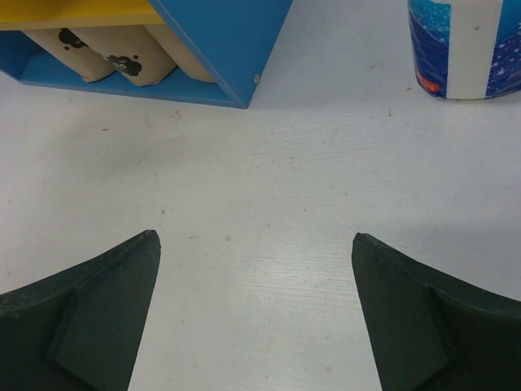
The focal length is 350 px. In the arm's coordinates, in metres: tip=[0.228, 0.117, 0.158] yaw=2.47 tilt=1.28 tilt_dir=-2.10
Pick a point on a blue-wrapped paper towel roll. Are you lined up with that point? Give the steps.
Blue-wrapped paper towel roll: at (483, 40)
Spot straight below the gripper: (342, 285)
Error right in the image ≈ 0.124 m
Error up in the image ≈ 0.143 m
Image right, in the arm's axes = (cos(yaw), sin(yaw)) = (cos(2.47), sin(2.47)) = (-0.783, 0.622)
Image up, in the arm's axes = (-sin(yaw), cos(yaw)) = (-0.622, -0.783)
Move = error right × image right + error up × image up = 0.124 × (-0.783, 0.622) + 0.143 × (-0.622, -0.783) = (-0.186, -0.035) m
Goal = tip + move = (0.228, 0.117) + (-0.186, -0.035) = (0.042, 0.082) m
Length of the move = √((-0.186)² + (-0.035)²) = 0.189 m
Lined up (within 0.02 m)? 0.189 ≥ 0.02, so no
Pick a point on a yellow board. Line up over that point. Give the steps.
Yellow board: at (85, 15)
Spot straight below the gripper: (342, 285)
Error right in the image ≈ -0.190 m
Error up in the image ≈ 0.241 m
Image right, in the arm's axes = (cos(yaw), sin(yaw)) = (cos(2.47), sin(2.47)) = (-0.783, 0.622)
Image up, in the arm's axes = (-sin(yaw), cos(yaw)) = (-0.622, -0.783)
Move = error right × image right + error up × image up = -0.190 × (-0.783, 0.622) + 0.241 × (-0.622, -0.783) = (-0.001, -0.307) m
Goal = tip + move = (0.228, 0.117) + (-0.001, -0.307) = (0.227, -0.190) m
Length of the move = √((-0.001)² + (-0.307)²) = 0.307 m
Lined up before the move (within 0.02 m)? 0.307 ≥ 0.02, so no
